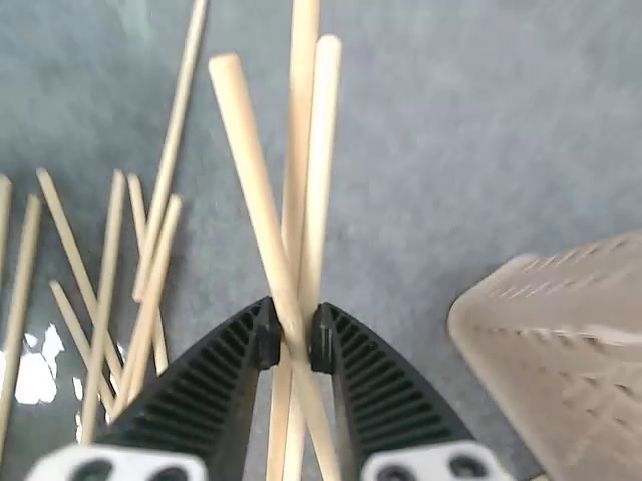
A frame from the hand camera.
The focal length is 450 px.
Which of the surface at x=339, y=173 and the surface at x=328, y=43 is the camera farther from? the surface at x=339, y=173
how about the surface at x=135, y=29, is it farther than 50 centimeters from the camera
Yes or no? no
Is the surface at x=352, y=348 at a shallower depth than the surface at x=370, y=58? Yes or no? yes
